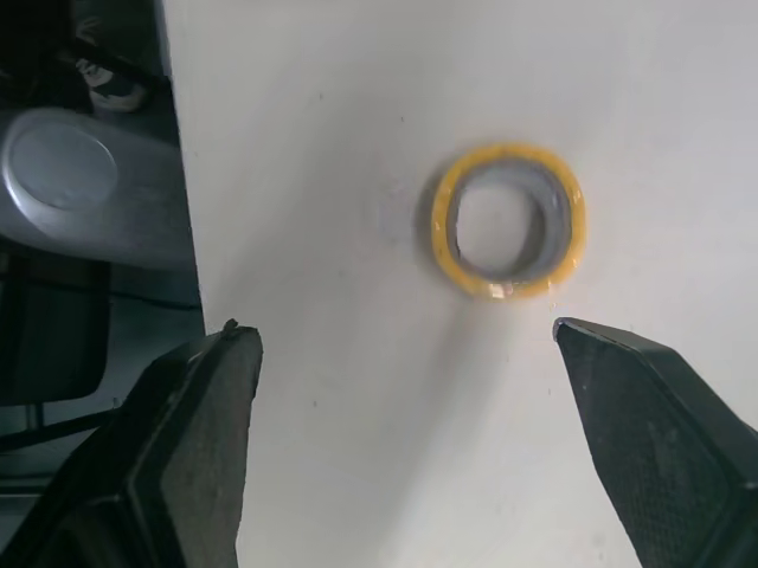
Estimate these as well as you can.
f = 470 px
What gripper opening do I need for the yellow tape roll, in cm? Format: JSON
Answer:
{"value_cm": 4.7}
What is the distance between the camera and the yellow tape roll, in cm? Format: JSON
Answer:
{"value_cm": 14.4}
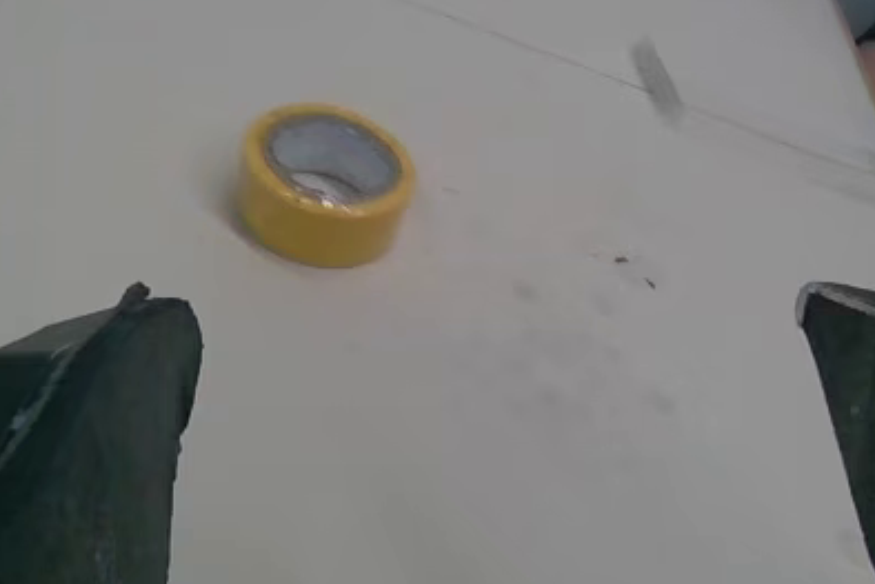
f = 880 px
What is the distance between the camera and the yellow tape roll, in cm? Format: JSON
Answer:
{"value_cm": 24.7}
